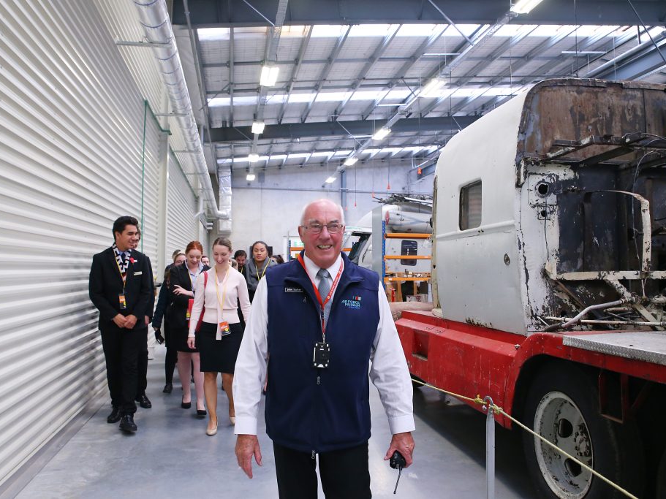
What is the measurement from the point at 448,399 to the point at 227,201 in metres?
18.4

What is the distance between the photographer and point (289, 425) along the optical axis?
7.04ft

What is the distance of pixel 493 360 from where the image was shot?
3954 mm

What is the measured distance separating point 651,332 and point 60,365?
15.9ft

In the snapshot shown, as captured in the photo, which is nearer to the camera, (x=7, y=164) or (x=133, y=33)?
(x=7, y=164)

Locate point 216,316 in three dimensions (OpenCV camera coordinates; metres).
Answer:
(-1.15, 0.66, 5.06)

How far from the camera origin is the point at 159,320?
6924 mm

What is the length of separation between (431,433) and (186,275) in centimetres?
340

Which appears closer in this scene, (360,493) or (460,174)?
(360,493)

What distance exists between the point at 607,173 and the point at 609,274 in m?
0.92

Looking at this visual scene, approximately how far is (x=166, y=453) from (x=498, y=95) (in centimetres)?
1560

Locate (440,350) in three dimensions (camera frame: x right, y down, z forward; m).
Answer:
(1.04, 0.97, 4.91)

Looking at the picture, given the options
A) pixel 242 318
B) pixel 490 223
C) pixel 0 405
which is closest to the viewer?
pixel 0 405

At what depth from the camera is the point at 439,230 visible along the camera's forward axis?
17.4 ft

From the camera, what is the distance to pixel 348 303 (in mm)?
2210

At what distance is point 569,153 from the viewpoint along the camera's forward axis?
3609 millimetres

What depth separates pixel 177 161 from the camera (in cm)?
1445

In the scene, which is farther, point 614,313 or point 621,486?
point 614,313

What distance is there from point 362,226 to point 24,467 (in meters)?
10.2

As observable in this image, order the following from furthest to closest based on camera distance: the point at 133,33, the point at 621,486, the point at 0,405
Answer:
the point at 133,33 > the point at 0,405 > the point at 621,486

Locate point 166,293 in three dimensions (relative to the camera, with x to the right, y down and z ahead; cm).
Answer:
(-211, 56, 654)

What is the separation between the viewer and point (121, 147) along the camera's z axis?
7174 millimetres

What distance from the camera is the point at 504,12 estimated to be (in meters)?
9.49
